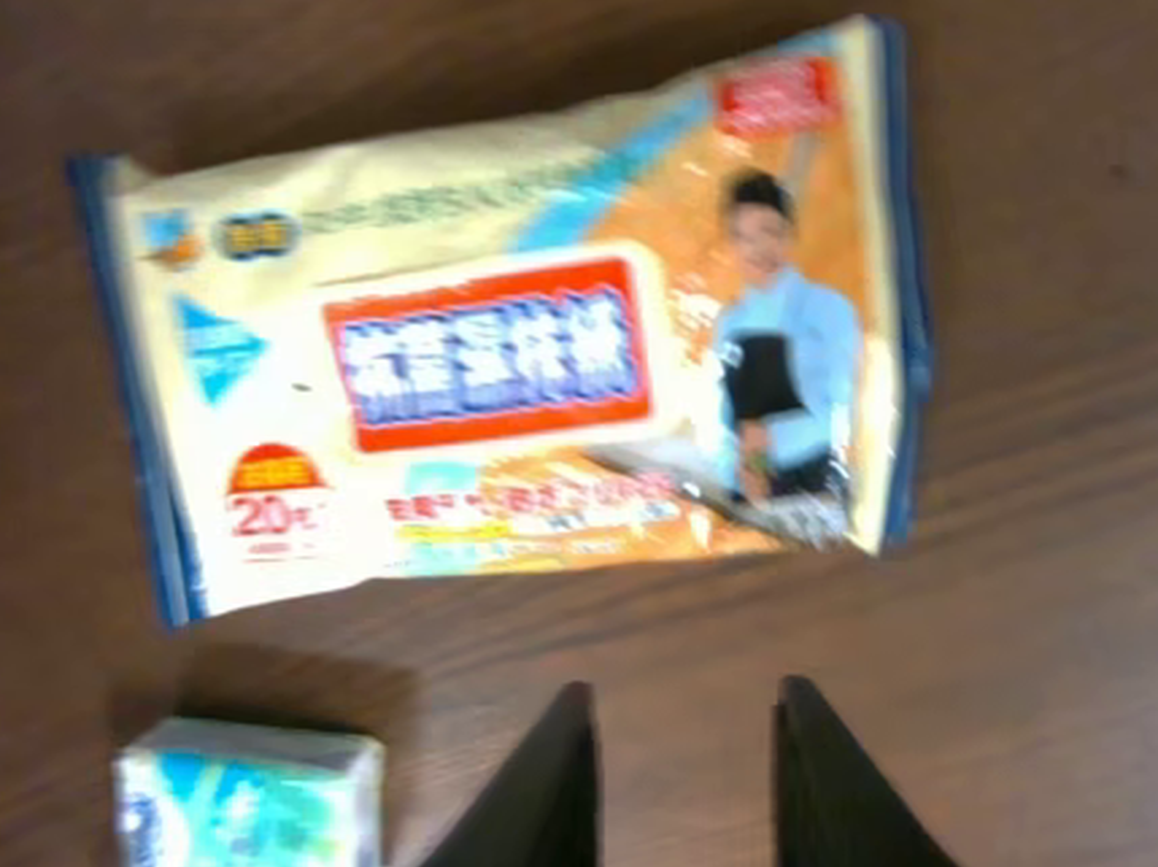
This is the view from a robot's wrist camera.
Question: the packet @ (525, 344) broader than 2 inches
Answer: Yes

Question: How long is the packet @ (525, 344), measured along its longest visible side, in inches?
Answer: 8.9 inches

